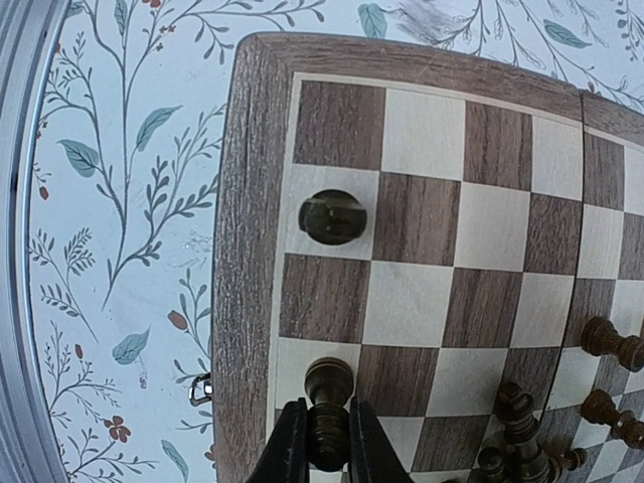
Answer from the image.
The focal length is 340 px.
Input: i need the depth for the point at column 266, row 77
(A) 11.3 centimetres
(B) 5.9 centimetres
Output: A
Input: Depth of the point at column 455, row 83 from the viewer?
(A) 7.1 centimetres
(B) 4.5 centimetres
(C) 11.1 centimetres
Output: C
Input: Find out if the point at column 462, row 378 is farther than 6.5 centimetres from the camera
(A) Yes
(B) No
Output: A
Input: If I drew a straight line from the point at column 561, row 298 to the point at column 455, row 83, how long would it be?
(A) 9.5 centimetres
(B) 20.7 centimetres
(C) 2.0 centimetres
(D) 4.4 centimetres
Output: A
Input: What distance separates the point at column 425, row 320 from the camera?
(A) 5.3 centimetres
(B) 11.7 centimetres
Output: B
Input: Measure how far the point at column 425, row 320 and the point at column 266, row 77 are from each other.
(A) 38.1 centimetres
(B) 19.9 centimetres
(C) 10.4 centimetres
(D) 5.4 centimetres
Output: C
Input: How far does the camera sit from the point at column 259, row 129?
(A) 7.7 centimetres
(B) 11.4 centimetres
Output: B
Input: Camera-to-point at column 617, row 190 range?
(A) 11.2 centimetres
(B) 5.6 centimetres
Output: A
